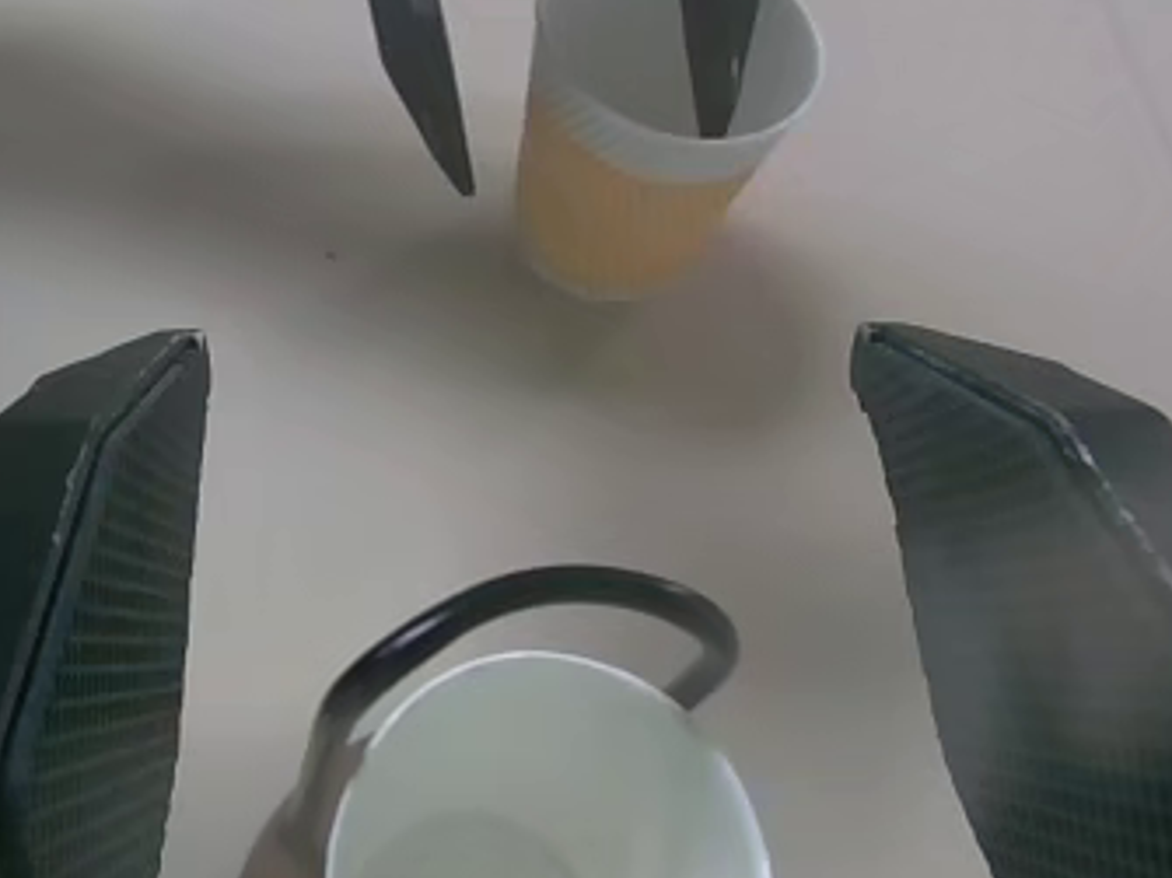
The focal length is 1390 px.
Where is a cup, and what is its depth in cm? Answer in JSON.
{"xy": [624, 194], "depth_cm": 32.6}
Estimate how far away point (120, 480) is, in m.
0.076
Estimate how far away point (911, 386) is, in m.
0.094
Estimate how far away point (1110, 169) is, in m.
0.430
